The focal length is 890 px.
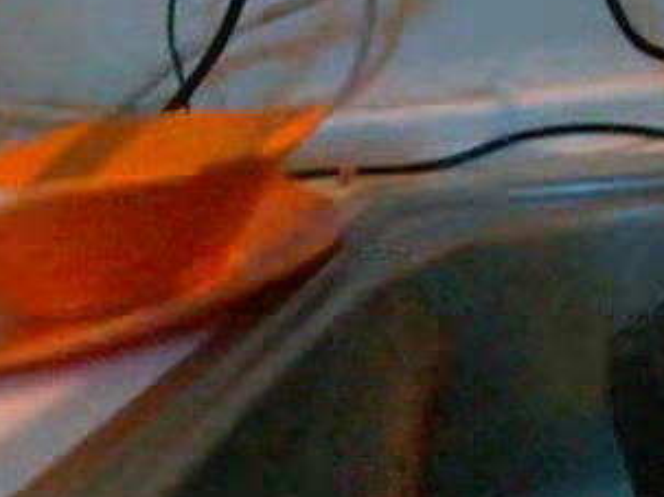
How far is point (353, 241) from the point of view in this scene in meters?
0.407

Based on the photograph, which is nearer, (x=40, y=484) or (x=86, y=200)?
(x=40, y=484)

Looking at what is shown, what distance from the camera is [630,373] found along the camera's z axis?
91mm

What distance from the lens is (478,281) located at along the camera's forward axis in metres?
0.390

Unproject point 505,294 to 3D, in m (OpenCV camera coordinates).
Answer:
(0.080, 0.021, 0.392)

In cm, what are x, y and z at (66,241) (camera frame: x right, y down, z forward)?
(-9.0, -0.2, 32.0)

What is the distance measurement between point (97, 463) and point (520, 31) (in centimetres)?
33.8

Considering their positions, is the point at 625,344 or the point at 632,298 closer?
the point at 625,344

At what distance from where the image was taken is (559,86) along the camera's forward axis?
480mm

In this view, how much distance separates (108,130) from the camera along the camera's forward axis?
0.473 m

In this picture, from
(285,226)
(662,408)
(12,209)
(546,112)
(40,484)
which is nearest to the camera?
(662,408)

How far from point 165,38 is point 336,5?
111 mm

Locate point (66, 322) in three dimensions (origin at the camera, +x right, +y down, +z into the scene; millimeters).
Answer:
(-102, 29, 360)

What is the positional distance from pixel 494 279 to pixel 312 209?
99mm

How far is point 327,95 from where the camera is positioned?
1.759 ft

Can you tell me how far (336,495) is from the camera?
0.216ft

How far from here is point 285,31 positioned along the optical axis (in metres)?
0.529

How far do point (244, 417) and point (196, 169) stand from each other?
0.091 metres

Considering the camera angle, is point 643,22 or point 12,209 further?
point 643,22

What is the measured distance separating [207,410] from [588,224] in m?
0.204

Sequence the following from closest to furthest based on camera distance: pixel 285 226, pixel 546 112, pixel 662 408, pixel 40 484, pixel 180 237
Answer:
pixel 662 408 → pixel 40 484 → pixel 180 237 → pixel 285 226 → pixel 546 112

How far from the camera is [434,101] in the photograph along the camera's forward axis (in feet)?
1.678

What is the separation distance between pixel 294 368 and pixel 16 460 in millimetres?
91
